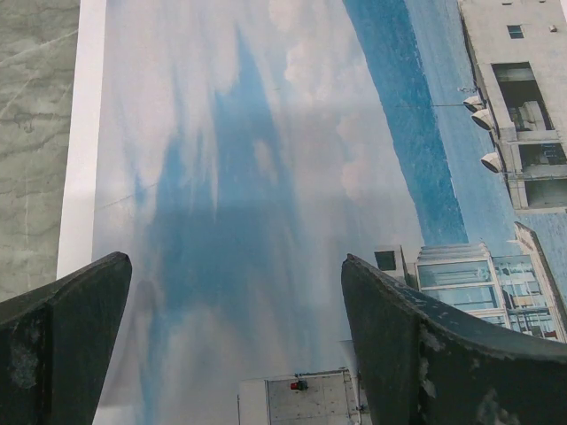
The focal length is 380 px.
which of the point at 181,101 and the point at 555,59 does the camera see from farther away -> the point at 555,59
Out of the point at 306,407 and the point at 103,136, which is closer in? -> the point at 306,407
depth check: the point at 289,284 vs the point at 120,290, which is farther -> the point at 289,284
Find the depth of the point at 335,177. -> about 192mm
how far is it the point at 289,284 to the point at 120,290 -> about 73mm
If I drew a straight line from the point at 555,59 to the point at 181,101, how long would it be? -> about 217mm
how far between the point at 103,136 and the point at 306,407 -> about 156mm
